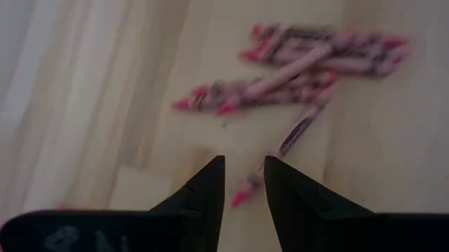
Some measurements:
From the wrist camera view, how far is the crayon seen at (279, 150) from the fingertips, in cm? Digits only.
4.0
